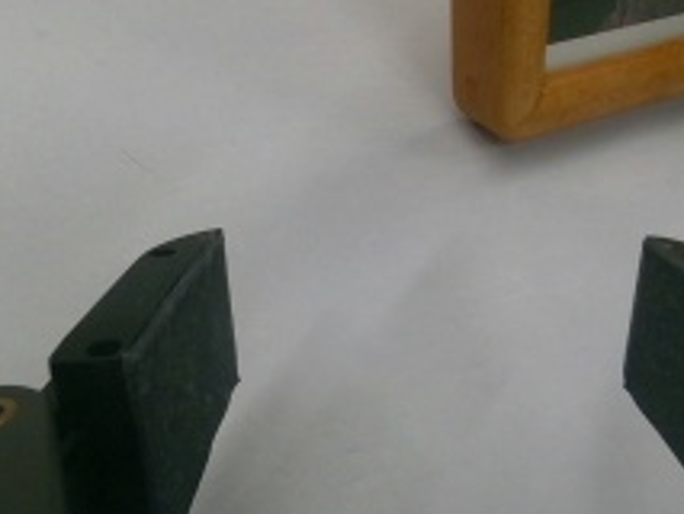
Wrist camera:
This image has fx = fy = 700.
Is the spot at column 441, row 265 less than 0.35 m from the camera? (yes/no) Yes
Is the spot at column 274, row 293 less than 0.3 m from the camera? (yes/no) Yes
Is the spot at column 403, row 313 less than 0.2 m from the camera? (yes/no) Yes
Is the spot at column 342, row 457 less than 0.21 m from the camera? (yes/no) Yes
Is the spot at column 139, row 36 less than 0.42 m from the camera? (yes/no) Yes
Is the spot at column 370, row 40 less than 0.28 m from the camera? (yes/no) Yes
